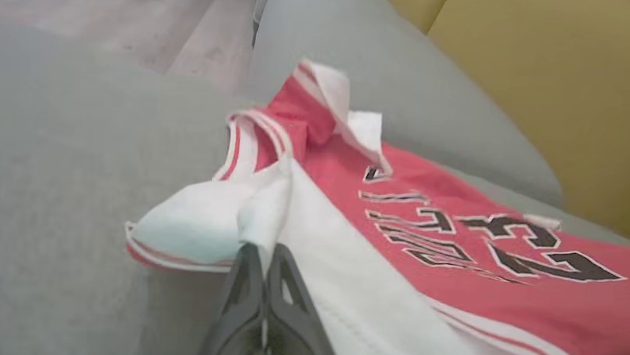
<question>Say the depth of the point at (125, 120).
a: 17.7 cm b: 26.6 cm</question>
<answer>b: 26.6 cm</answer>
<question>How far is the point at (176, 342) from me, looking through this camera?
a: 15.4 cm b: 9.5 cm</question>
<answer>a: 15.4 cm</answer>
<question>How far off is the point at (221, 17) from whoever took this picture?
a: 132.2 cm b: 191.9 cm</question>
<answer>b: 191.9 cm</answer>
